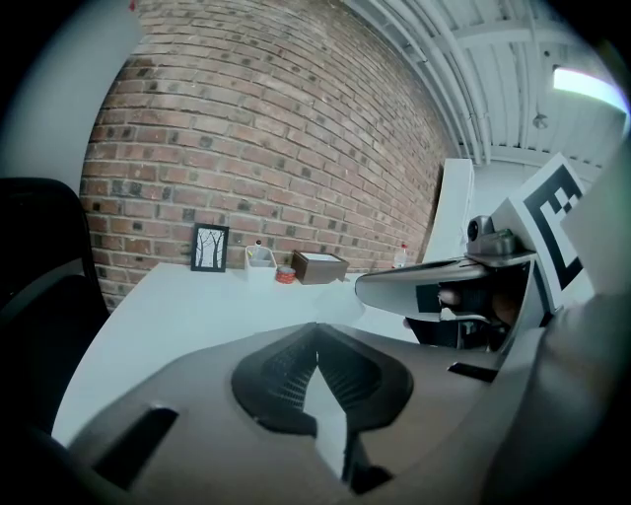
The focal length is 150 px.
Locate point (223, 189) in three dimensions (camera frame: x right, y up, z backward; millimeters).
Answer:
(-295, 194, -412)

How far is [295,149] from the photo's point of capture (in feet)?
1.584

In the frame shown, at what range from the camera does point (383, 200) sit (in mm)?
795

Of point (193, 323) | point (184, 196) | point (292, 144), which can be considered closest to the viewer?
point (193, 323)

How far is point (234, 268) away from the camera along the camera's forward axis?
49.9 centimetres

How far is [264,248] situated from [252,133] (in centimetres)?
40.2

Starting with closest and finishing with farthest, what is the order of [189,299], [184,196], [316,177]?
[189,299]
[184,196]
[316,177]

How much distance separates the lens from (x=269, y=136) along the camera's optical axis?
42.5 centimetres

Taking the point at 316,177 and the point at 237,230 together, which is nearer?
the point at 237,230

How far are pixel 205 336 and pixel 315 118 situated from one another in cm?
74.9

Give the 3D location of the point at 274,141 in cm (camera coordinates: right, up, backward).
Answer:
(-14.2, 37.8, -43.9)

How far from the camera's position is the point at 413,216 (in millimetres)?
1036

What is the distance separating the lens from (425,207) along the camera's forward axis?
1117 millimetres

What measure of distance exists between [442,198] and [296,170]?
4.525 ft

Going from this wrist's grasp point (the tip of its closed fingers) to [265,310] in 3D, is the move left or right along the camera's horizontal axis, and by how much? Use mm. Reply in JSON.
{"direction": "left", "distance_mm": 130}

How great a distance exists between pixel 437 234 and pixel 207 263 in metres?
1.619

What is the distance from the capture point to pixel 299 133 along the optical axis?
46.9 centimetres

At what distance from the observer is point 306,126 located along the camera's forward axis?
47.0 cm

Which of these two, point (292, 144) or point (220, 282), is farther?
point (292, 144)

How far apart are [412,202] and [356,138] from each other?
0.686 metres

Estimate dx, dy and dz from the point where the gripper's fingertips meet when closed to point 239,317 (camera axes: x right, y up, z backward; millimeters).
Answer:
(-175, -93, -179)

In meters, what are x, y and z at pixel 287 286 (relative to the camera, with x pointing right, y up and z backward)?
(-0.095, -0.121, -0.486)

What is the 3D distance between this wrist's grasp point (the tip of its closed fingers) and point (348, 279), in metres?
0.600

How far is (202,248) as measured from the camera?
405 mm

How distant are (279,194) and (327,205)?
216 millimetres

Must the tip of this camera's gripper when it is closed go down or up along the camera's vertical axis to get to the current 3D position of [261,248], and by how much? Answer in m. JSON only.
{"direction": "up", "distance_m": 0.062}

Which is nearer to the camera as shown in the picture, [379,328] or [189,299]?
[189,299]
